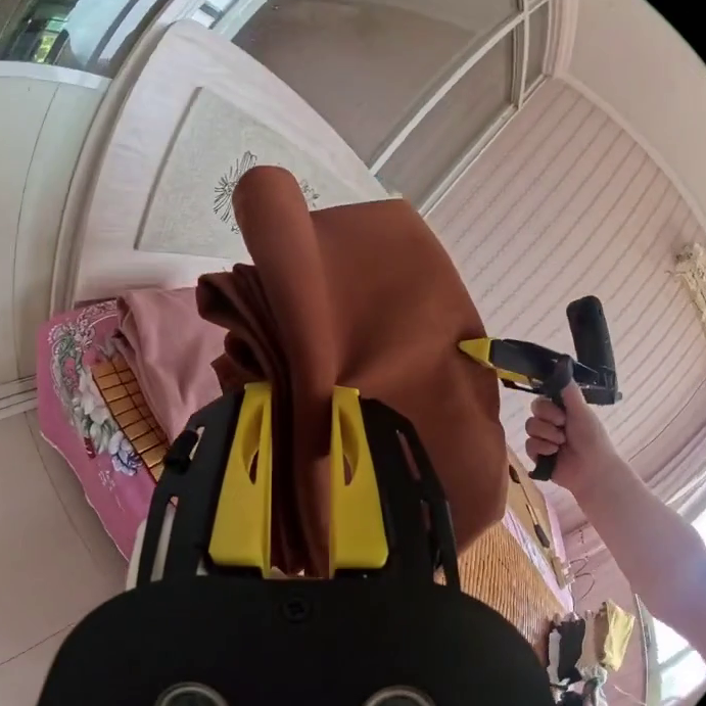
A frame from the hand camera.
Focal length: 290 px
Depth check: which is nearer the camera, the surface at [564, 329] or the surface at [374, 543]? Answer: surface at [374, 543]
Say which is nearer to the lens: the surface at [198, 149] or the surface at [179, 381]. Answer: surface at [179, 381]
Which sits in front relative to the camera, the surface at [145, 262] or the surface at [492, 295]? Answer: surface at [145, 262]
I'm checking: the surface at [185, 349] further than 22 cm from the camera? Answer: yes
